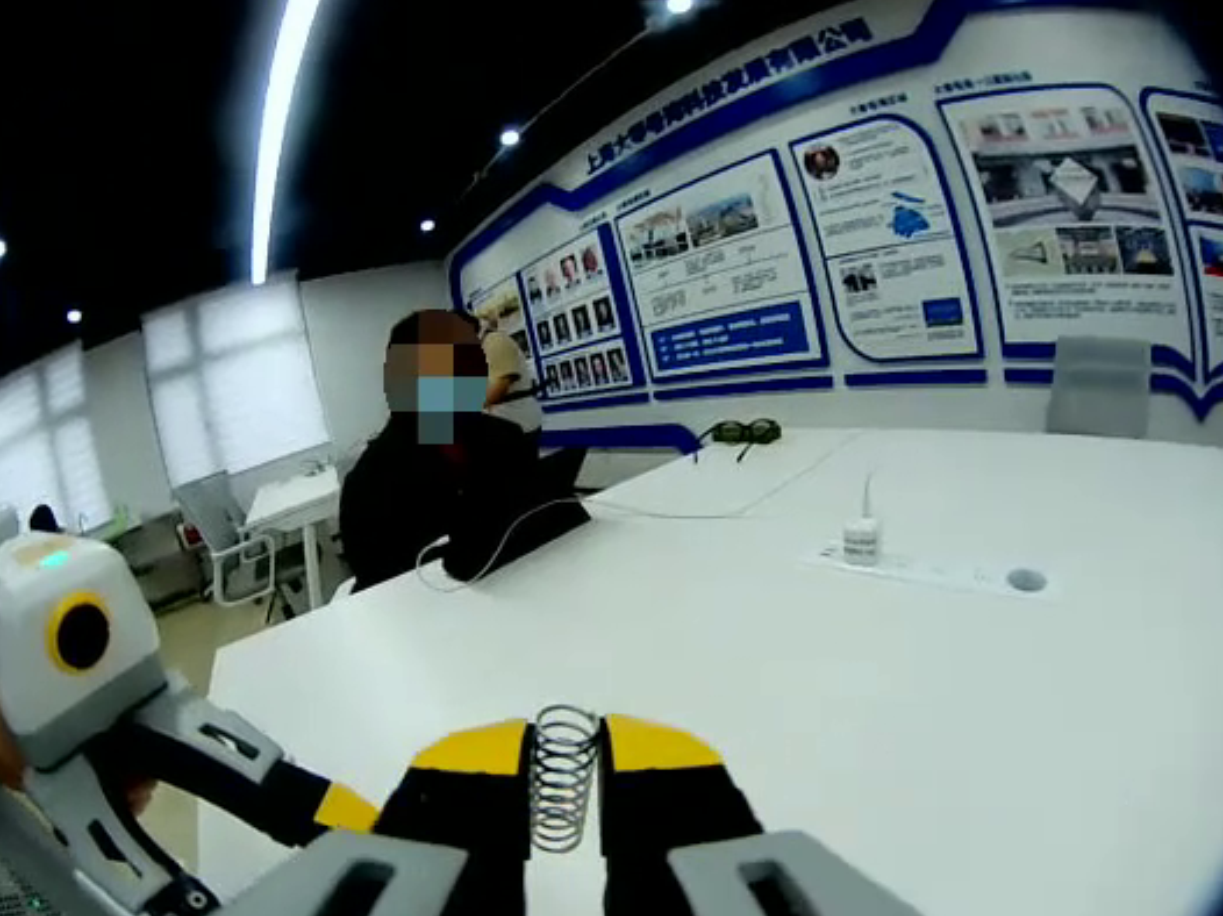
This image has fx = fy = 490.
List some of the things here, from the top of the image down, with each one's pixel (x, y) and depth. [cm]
- white window blind: [231, 370]; 358.7 cm
- sunglasses: [761, 431]; 98.1 cm
- white desk: [294, 503]; 182.9 cm
- black laptop: [545, 510]; 70.1 cm
- gray office chair: [245, 568]; 193.1 cm

